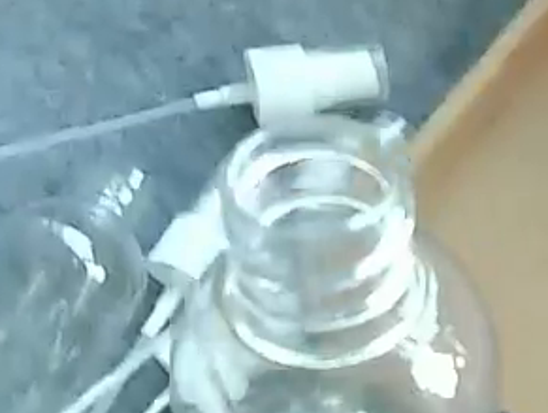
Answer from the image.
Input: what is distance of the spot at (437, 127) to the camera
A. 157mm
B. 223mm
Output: B.
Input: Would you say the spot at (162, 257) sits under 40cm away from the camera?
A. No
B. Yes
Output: B.
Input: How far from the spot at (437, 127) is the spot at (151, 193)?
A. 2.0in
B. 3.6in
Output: B.
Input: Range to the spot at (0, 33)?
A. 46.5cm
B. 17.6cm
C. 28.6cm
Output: C.
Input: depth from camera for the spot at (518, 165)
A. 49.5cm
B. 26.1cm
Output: B.
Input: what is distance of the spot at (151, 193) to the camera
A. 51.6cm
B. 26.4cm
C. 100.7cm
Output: B.
